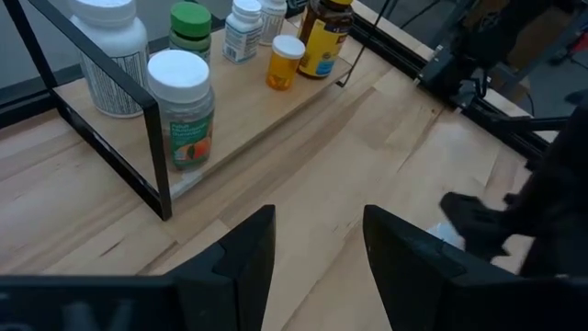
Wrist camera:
How far must the end effector move forward until its tips are level with the small white bottle located at <243, 24>?
35.8 centimeters
Is the small white bottle located at <243, 24> leftward or rightward of the gripper?
Left
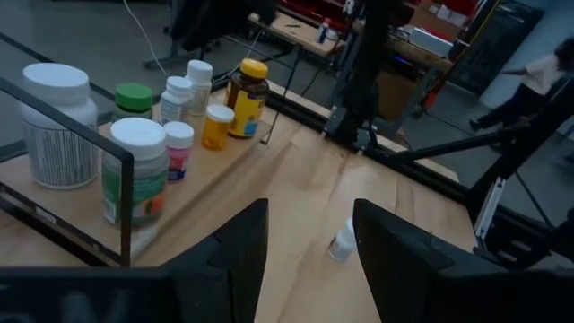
How far must the end effector move forward until its tips are level with the small pink-labelled bottle located at <178, 129>?
27.0 centimeters
Is the yellow cap leftward or rightward of the gripper?
Left
